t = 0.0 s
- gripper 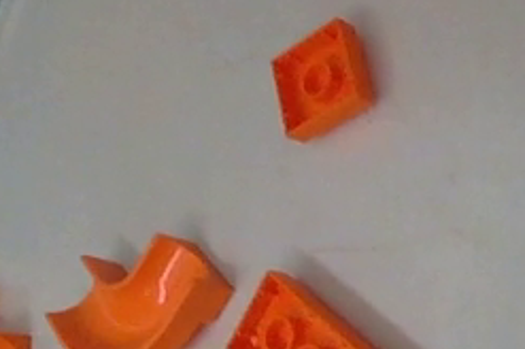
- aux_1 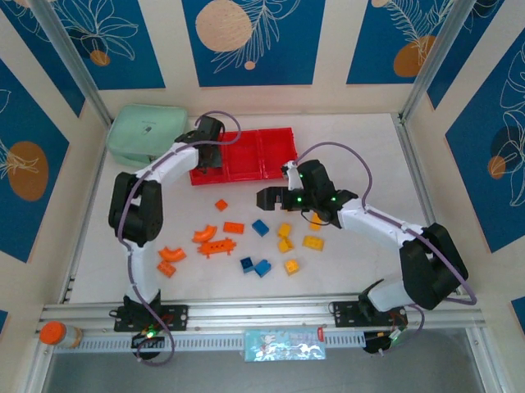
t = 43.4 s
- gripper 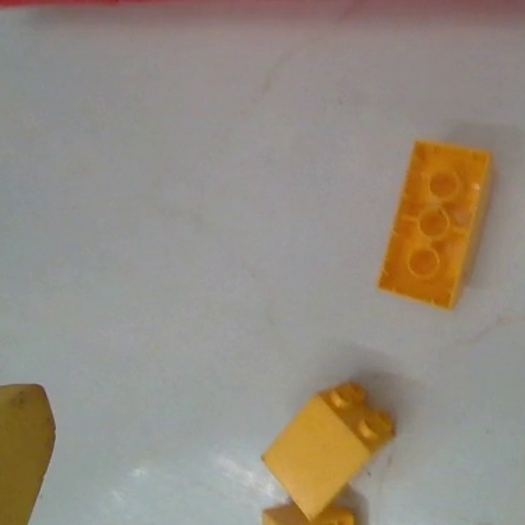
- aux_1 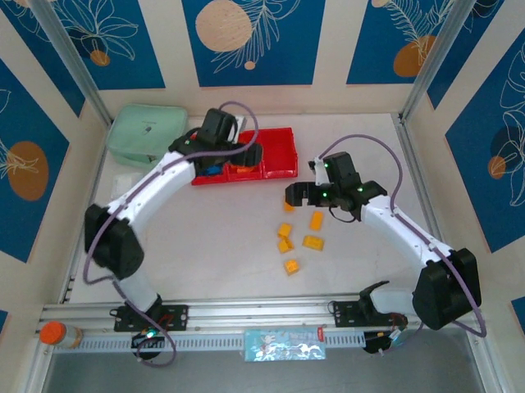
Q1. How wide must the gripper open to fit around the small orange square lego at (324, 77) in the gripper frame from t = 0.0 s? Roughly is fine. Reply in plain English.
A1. It's about 3 cm across.

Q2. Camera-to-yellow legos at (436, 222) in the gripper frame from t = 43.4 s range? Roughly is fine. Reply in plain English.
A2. 22 cm, roughly.

